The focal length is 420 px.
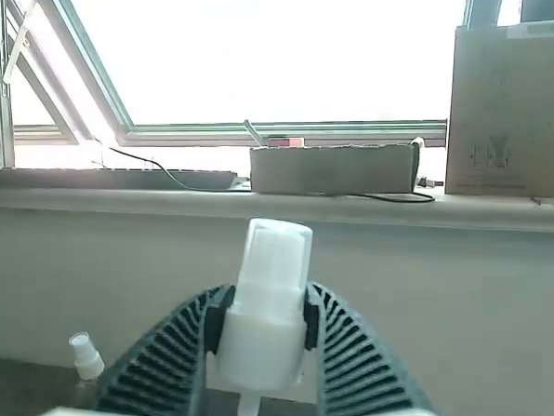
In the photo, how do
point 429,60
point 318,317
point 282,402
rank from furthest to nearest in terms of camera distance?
point 429,60 → point 282,402 → point 318,317

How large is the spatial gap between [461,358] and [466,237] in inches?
5.47

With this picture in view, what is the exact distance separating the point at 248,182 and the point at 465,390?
0.346m

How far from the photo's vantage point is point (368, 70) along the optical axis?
804mm

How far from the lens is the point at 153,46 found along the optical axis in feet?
2.935

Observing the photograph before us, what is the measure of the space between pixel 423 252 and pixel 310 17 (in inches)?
21.67

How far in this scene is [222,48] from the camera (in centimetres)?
86.4

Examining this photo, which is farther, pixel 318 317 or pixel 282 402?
pixel 282 402

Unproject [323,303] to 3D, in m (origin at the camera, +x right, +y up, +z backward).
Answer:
(0.013, -0.027, -0.116)

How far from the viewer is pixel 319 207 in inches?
17.68

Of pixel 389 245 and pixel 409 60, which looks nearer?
pixel 389 245

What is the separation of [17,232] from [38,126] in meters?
0.479

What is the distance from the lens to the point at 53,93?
3.107 feet

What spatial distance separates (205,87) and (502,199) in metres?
0.652

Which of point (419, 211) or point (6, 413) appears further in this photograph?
point (6, 413)

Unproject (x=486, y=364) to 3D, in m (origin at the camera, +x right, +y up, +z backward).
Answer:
(0.232, -0.173, -0.459)

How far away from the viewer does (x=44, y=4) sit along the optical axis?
83.7cm

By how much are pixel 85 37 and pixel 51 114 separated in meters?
0.198

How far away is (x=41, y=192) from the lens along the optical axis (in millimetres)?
538

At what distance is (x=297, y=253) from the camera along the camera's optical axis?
0.125 m

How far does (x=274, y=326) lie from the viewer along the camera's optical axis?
11.5 centimetres

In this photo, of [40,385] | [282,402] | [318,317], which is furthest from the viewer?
[40,385]

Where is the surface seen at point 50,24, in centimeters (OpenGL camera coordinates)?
(-46.3, 37.5, -87.0)
